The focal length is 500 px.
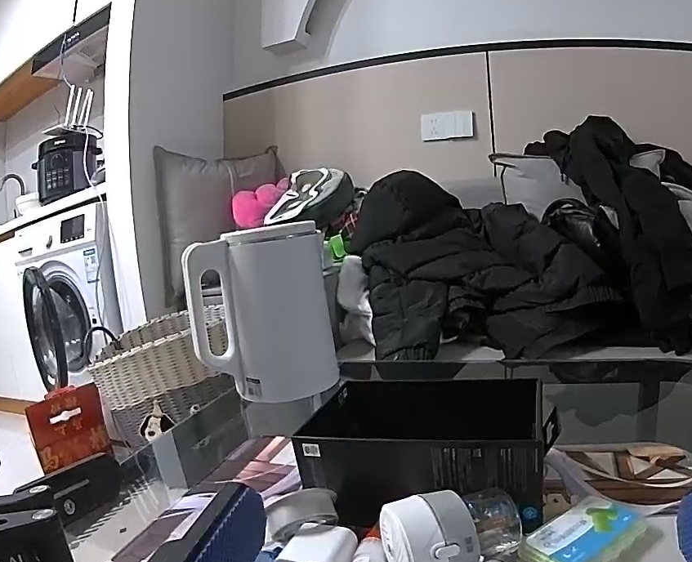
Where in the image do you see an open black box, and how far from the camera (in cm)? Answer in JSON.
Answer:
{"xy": [425, 445], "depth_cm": 30.2}

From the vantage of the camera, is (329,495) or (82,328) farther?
(82,328)

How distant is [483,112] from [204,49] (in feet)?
3.538

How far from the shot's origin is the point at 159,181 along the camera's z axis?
60.87 inches

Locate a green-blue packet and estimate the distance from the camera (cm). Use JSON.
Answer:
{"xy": [584, 539], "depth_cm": 24.5}

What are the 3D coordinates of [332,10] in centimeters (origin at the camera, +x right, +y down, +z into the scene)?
(-10.6, -101.6, 170.0)

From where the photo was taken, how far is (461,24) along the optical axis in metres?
1.517

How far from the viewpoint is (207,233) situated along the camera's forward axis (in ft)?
5.159

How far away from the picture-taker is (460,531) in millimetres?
240

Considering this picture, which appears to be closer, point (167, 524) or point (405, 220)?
point (167, 524)

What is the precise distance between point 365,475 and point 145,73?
1.577m

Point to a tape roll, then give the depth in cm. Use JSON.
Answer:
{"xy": [302, 510], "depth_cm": 30.2}

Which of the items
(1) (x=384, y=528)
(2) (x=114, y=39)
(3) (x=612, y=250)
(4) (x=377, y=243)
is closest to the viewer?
(1) (x=384, y=528)

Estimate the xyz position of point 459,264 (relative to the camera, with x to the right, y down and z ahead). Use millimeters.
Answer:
(258, -39, 1127)

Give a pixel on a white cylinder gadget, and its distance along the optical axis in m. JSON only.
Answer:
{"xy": [429, 539], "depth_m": 0.236}

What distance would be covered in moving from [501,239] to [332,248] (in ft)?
1.582

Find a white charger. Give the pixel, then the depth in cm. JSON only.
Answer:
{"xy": [314, 559], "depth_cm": 26.3}

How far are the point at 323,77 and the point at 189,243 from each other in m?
0.742

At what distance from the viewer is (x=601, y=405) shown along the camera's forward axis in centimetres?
47.4

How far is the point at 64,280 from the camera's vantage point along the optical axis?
156.7cm

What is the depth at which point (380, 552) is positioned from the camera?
272 millimetres

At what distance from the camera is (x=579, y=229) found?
95.7 cm
